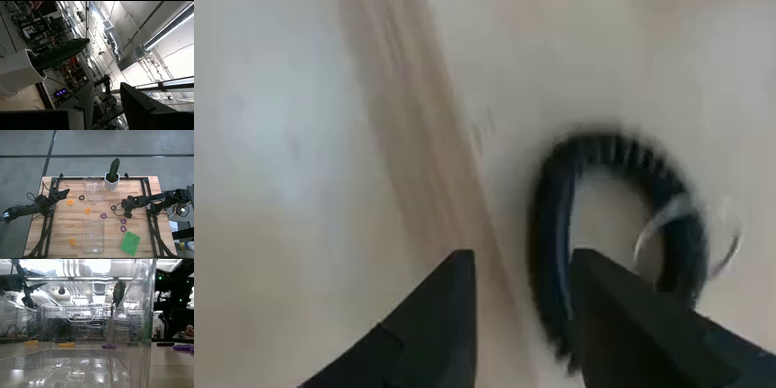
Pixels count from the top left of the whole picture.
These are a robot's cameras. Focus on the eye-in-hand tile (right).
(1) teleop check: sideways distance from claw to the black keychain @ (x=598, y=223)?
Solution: 1.7 cm right
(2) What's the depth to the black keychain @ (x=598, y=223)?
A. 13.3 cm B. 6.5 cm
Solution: A. 13.3 cm
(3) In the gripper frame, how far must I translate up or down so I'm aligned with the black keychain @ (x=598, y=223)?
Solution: 0.1 cm up
